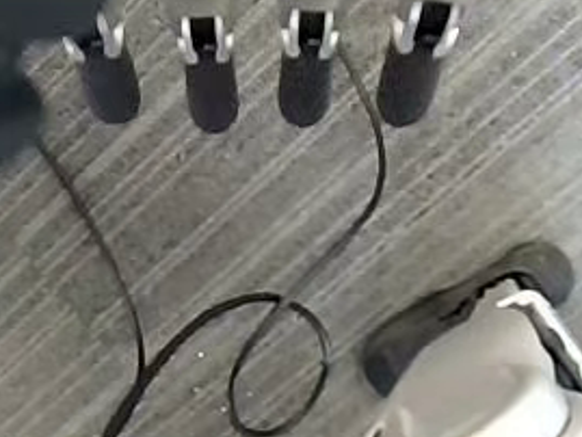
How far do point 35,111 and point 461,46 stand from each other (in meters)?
0.535

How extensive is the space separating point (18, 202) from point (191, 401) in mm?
239

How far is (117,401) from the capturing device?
60.8cm

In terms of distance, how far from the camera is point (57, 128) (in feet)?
1.950

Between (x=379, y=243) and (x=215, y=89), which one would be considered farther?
(x=379, y=243)

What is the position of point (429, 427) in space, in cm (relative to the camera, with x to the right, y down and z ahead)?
(5.6, 8.5, 28.3)

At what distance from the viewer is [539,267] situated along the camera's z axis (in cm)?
54.1

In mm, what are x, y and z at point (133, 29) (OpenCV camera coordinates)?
(-137, -164, 583)

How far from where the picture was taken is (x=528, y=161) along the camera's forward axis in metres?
0.561

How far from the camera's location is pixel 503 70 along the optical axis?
557mm

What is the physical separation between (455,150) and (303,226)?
13.7 cm

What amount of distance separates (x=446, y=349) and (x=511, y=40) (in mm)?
313

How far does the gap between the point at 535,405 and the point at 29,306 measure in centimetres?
47.6

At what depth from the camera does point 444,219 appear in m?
0.570

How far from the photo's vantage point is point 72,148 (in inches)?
23.41

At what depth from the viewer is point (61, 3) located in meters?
0.060

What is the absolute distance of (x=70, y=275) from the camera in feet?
1.978

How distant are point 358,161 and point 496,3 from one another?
6.33 inches

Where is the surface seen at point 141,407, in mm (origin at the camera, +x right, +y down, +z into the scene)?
(-135, 171, 604)
